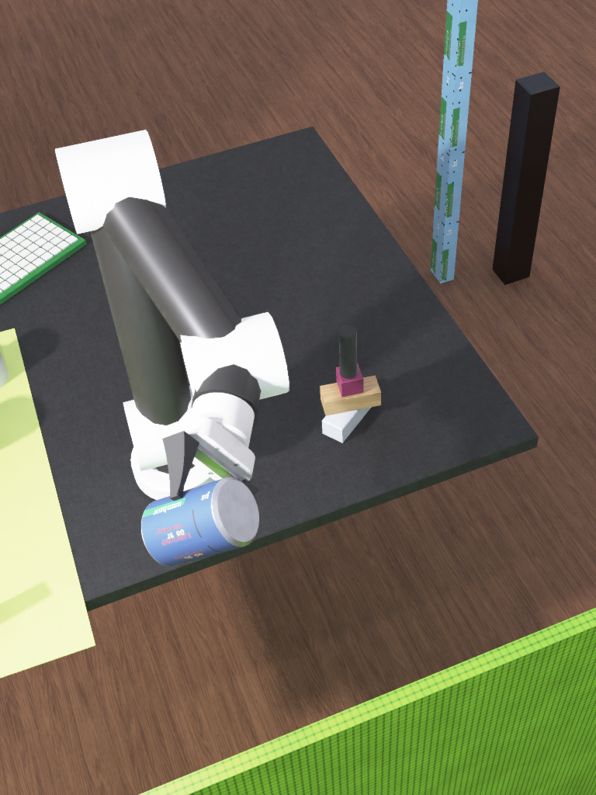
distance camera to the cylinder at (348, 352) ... 1.4 m.
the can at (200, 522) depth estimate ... 1.0 m.
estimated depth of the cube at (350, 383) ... 1.5 m.
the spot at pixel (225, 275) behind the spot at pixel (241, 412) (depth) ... 0.6 m.
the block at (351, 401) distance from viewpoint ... 1.5 m.
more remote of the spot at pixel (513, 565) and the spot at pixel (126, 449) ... The spot at pixel (513, 565).
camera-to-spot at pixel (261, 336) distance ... 1.2 m.
